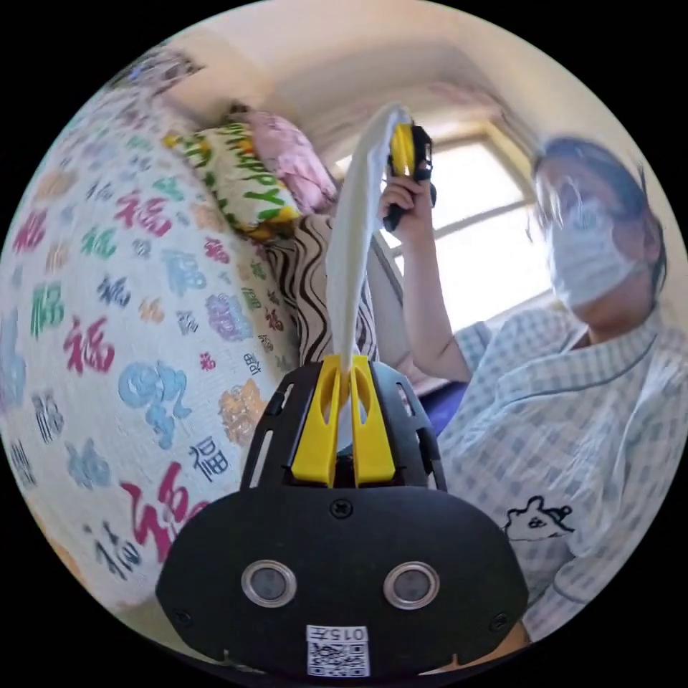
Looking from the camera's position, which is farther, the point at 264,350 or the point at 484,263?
the point at 484,263

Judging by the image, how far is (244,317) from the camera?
741 mm

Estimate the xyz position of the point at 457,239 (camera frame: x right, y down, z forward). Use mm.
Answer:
(852, -873, 1296)

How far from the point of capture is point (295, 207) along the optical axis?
967 millimetres

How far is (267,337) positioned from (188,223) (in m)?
0.611

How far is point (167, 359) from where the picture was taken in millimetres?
389

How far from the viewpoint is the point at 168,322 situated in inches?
16.52

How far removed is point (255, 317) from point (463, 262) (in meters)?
1.491

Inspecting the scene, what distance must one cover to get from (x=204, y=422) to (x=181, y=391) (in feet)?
0.331

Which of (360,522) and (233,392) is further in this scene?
(233,392)

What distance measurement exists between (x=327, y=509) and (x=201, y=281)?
2.604 ft

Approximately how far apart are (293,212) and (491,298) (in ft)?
5.029

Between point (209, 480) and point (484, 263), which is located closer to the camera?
point (209, 480)

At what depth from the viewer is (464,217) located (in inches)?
48.98

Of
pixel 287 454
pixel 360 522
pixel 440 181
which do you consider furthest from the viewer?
pixel 440 181

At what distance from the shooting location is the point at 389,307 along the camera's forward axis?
124.3 centimetres

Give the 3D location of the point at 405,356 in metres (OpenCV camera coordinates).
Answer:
(0.361, 0.036, 1.254)

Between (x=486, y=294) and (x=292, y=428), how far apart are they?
1.744 meters

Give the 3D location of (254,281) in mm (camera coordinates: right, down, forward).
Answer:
(-461, -339, 886)

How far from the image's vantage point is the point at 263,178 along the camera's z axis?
31.44 inches

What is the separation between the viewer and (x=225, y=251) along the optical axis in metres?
0.743

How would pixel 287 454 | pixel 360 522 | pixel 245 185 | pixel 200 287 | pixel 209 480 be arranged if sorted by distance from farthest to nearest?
pixel 245 185 → pixel 200 287 → pixel 209 480 → pixel 287 454 → pixel 360 522

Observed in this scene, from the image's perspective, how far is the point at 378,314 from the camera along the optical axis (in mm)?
1243
